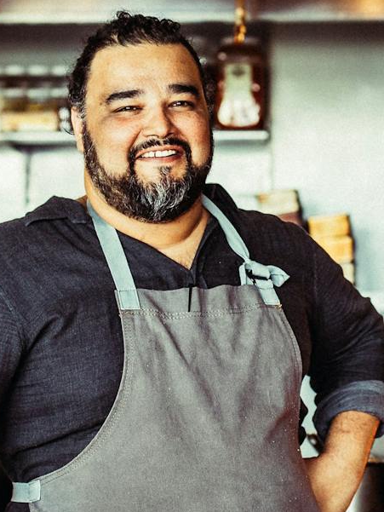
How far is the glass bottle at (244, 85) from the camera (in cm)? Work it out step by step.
Edge pixels: (240, 42), (239, 130)
True span ≈ 36.1 cm
Apparent span = √((240 − 239)² + (130 − 42)²) = 88 px
Focal length ≈ 1240 px
Depth = focal length × true span / apparent span = 1240 × 36.1 / 88 = 508.7 cm
